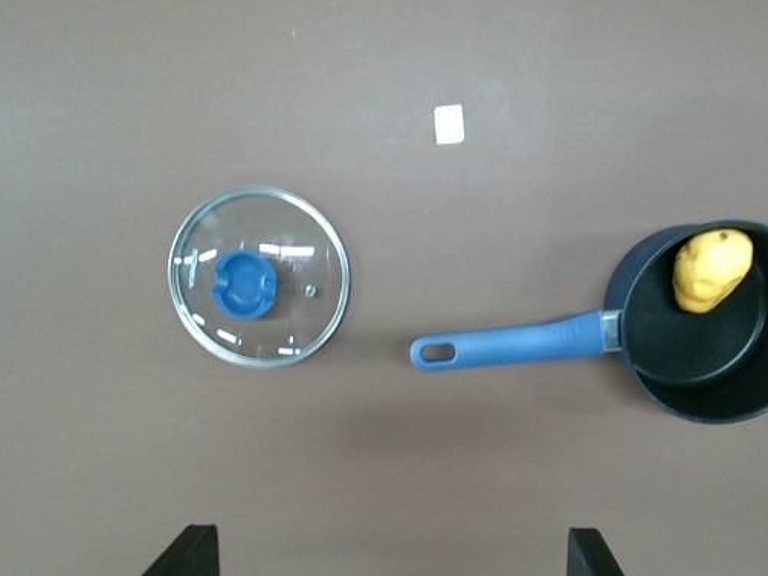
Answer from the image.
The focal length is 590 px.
Prompt: If the lid and the potato swapped places, which one would move leftward in the picture, the potato or the lid?
Response: the potato

Prompt: With the gripper at the image centre, which of its sides is more likely to bump the potato, right or left?
Response: right

Prompt: If a label said the lid is shorter than the potato, would the label be inaccurate?
Response: yes

Prompt: Suppose the lid exactly fills one box and the potato exactly fills another. Which box holds the potato, the smaller box or the bigger box?
Response: the smaller box

